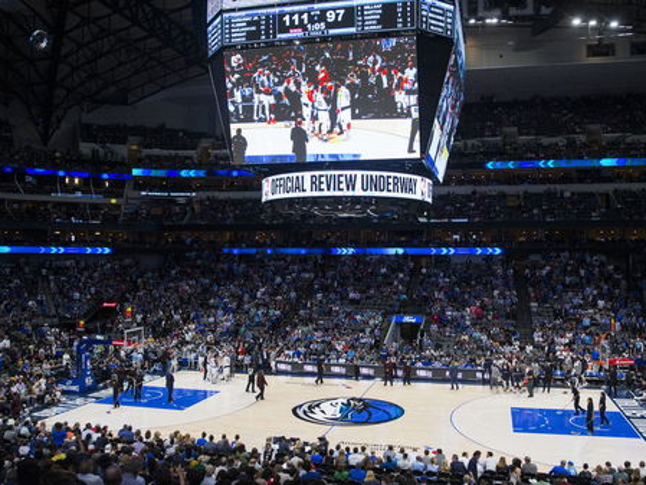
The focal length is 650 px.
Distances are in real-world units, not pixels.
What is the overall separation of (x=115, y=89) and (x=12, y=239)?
1595 cm

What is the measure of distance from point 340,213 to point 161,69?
3410 centimetres

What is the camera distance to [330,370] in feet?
109

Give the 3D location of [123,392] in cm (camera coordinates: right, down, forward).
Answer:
(-849, 637, 2830)

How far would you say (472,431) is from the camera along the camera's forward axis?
855 inches

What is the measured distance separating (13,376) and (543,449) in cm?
2184

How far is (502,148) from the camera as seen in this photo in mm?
50854

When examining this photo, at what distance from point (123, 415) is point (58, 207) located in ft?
103

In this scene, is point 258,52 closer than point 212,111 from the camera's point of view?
Yes

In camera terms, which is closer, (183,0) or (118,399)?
(118,399)

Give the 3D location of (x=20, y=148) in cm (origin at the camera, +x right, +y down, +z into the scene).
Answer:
(-2292, -711, 5102)

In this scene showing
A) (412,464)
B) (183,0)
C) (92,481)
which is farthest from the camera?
(183,0)

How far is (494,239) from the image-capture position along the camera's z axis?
154 ft

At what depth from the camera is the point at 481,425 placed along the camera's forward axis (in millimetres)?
22475

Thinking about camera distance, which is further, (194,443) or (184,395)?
(184,395)

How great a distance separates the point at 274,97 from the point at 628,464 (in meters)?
16.2

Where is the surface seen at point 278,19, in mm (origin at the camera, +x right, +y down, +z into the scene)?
(-1507, -7597, 22297)

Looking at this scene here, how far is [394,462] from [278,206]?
510 inches

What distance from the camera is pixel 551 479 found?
44.4 ft

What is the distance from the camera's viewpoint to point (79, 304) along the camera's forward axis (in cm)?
4497

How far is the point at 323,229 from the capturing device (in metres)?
49.5

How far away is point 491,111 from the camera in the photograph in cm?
5479

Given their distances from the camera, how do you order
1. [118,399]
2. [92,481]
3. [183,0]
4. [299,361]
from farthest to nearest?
[183,0], [299,361], [118,399], [92,481]
